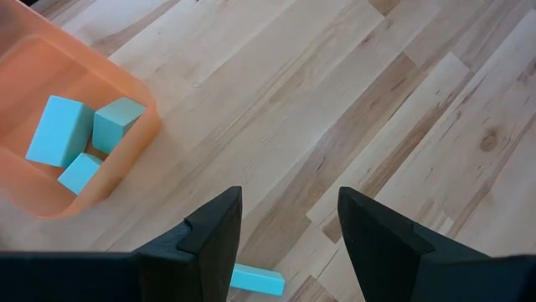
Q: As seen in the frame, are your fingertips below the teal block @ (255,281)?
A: no
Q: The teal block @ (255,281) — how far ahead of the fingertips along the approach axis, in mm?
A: 92 mm
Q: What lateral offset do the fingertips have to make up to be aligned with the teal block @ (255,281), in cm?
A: 2.4 cm to the left
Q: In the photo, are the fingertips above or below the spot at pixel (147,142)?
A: below
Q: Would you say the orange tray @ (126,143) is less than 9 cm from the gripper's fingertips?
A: no
